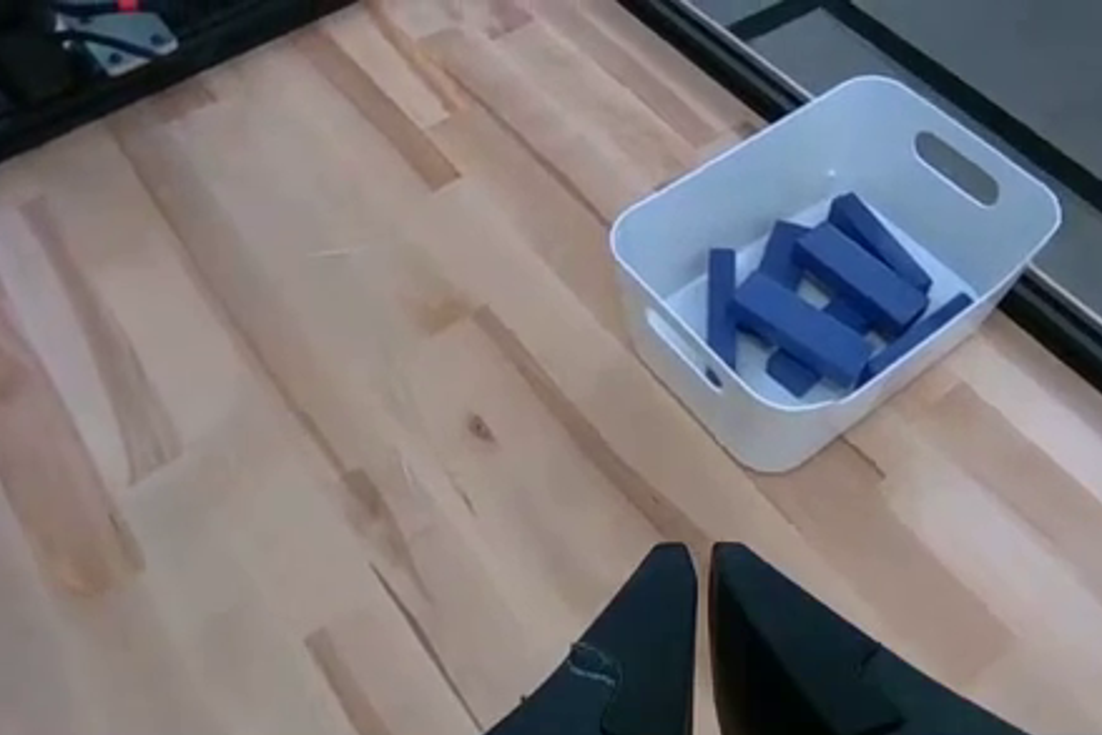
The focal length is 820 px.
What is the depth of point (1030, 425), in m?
0.430
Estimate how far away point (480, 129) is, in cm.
53.9
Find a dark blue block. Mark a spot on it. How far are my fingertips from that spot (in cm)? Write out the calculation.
Where the fingertips would meet: pixel (714, 585), depth ≈ 10.9 cm
Dark blue block: pixel (832, 254), depth ≈ 44.4 cm
Ahead = object depth - fingertip depth = 44.4 - 10.9 = 33.5 cm
Right of the fingertips ≈ 9.6 cm
Down from the fingertips ≈ -12.3 cm
Total distance = sqrt(ahead^2 + right^2 + down^2) = sqrt(33.5^2 + 9.6^2 + (-12.3)^2) = 37.0 cm
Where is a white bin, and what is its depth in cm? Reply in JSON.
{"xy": [837, 149], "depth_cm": 46.2}
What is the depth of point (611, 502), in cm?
41.2
